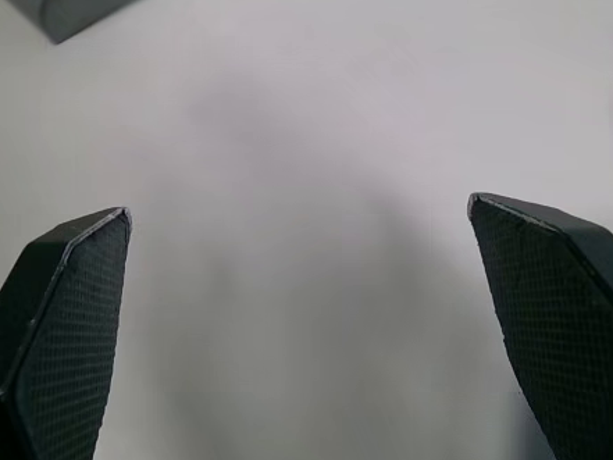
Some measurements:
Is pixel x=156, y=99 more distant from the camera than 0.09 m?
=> yes
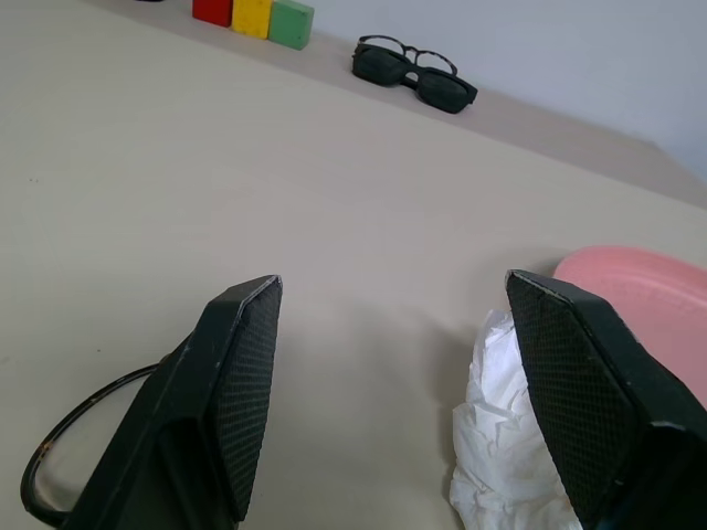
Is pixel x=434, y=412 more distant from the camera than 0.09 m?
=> yes
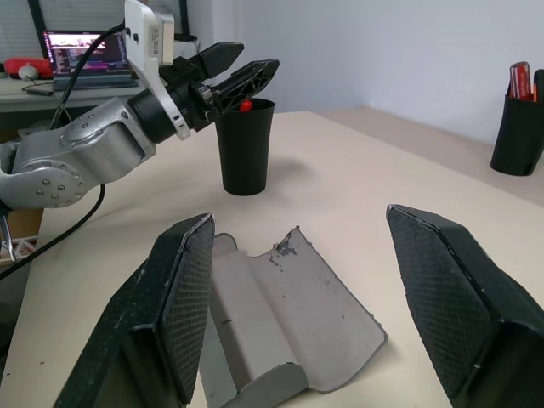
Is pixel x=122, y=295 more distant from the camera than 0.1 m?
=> no
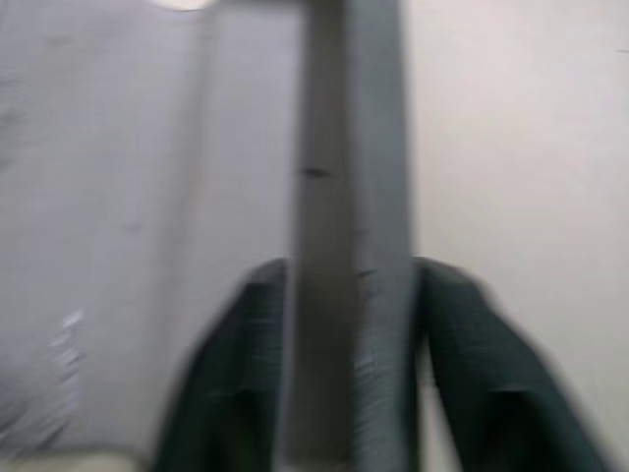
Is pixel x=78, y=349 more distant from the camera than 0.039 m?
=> yes
